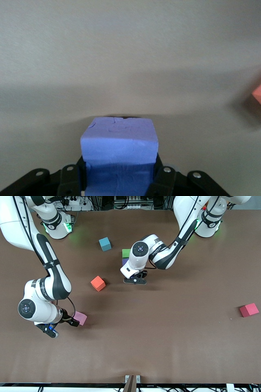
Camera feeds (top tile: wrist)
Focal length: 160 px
does the spot at pixel (72, 37) sit closer to the lens than the purple block near (119, 153) does
no
How do the spot at pixel (23, 85) and the spot at pixel (212, 106) compare, which is closer to the camera?
the spot at pixel (23, 85)
Looking at this photo, what's the depth of the spot at pixel (208, 56)?
183 millimetres
For this image, determine the depth of the spot at pixel (128, 61).
176 millimetres
the depth at the spot at pixel (198, 38)?
177 millimetres
Camera-to-spot at pixel (8, 172) range?
194 millimetres
